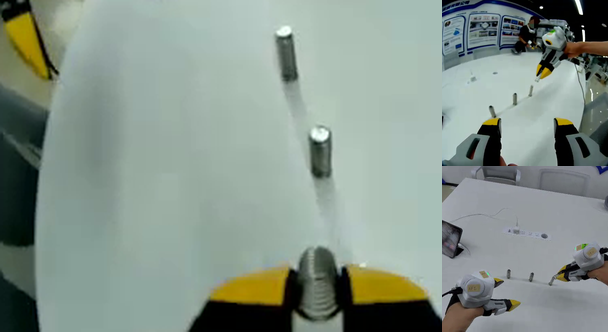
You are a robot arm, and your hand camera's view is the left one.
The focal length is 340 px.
Of the two, point (55, 292) and point (256, 23), the one nearest the camera is point (55, 292).
Taking depth into account, point (49, 46) and the small spring @ (315, 281) are 220 cm apart.
Measured from the camera, the small spring @ (315, 281) is 11 cm away.
Of point (49, 46) and point (397, 81), the shallower in depth is point (397, 81).
The Euclidean distance from point (256, 23) to point (423, 59) measures 18 cm.
